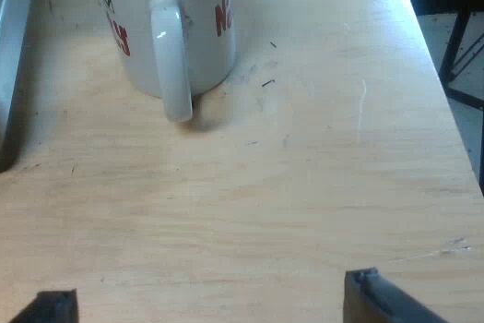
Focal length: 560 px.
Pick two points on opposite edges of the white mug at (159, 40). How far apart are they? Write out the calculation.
Physical size ≈ 7.5 cm
Opposite edges: (117, 44), (234, 34)
Size in pixels = √((234 − 117)² + (44 − 34)²) = 117 px
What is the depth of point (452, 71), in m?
1.267
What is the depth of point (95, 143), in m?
0.363
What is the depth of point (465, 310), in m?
0.276
